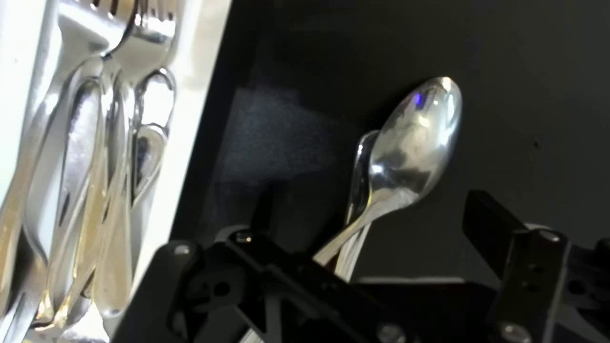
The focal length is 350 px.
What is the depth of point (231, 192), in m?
0.174
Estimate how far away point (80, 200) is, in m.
0.160
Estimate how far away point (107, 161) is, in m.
0.157
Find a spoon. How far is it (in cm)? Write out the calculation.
Pixel: (413, 144)
Opposite edges: (369, 162), (427, 193)
Size in pixels = sqrt((427 - 369)**2 + (193 - 162)**2) = 66 px
Physical size ~ 3.3 cm
Depth = focal length * physical size / size in pixels = 350 * 3.3 / 66 = 17.5 cm
